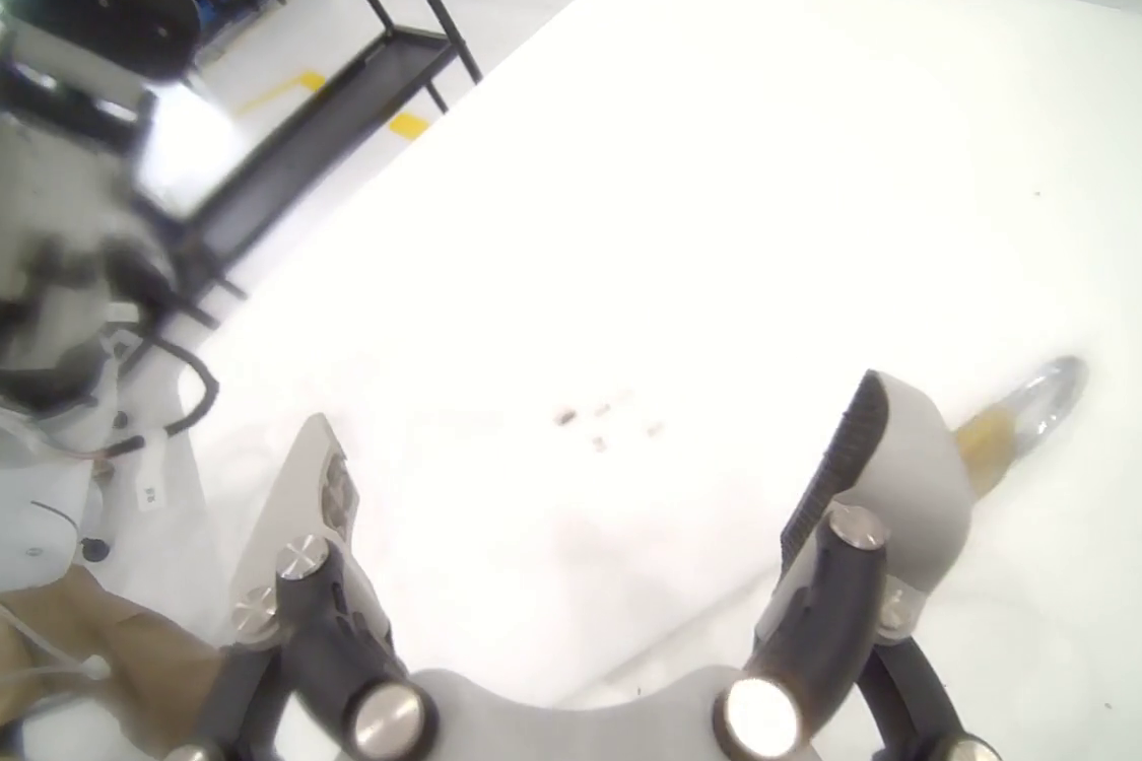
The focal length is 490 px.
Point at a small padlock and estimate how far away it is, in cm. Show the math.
Pixel: (1018, 424)
Opposite edges: (1001, 398), (1042, 441)
Apparent span = √((1042 − 1001)² + (441 − 398)²) = 59 px
Actual span ≈ 2.0 cm
Depth = focal length × actual span ÷ apparent span = 490 × 2.0 ÷ 59 = 16.6 cm
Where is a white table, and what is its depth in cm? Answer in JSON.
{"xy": [724, 178], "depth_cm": 28.5}
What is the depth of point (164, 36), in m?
0.152
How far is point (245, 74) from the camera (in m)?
2.768
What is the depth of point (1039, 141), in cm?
22.3
